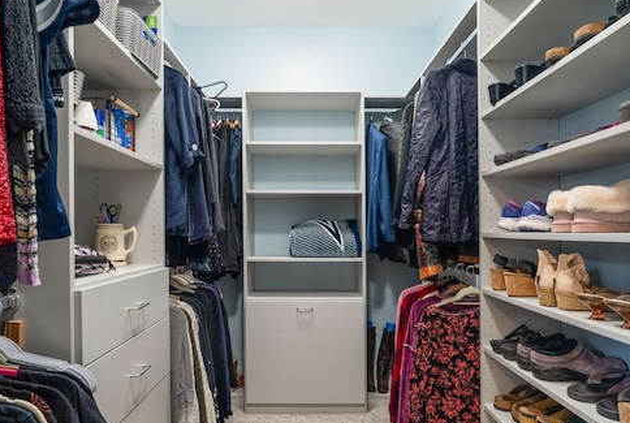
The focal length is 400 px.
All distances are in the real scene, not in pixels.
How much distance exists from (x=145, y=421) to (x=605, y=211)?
1481mm

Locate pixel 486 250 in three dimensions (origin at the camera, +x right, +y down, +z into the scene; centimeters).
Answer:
(68, 16, 162)

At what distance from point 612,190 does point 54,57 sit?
4.37 feet

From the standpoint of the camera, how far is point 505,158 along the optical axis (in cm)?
147

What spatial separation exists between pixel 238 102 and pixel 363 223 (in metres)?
1.16

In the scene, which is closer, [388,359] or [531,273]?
[531,273]

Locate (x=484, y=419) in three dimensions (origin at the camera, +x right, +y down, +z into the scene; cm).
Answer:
(66, 82, 157)

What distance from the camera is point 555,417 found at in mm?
1338

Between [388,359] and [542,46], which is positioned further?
[388,359]

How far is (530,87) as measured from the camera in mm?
1288

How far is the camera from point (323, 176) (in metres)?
2.89

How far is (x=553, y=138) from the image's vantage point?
5.33ft

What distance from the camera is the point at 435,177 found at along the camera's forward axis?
169cm

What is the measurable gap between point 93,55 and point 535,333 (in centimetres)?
179

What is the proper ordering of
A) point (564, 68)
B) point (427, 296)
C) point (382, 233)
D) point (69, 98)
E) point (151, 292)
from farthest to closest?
point (382, 233)
point (427, 296)
point (151, 292)
point (564, 68)
point (69, 98)

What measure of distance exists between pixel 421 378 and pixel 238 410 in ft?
4.52

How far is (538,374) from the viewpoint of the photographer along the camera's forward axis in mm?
1269

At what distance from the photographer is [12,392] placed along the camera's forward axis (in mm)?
741

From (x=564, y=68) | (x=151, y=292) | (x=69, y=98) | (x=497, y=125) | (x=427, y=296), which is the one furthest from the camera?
(x=427, y=296)

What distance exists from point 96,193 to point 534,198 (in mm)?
1725

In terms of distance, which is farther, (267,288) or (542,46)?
(267,288)

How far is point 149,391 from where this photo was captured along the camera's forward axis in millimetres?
1322

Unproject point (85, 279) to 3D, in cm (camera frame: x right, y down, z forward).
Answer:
(-64, 19, 111)
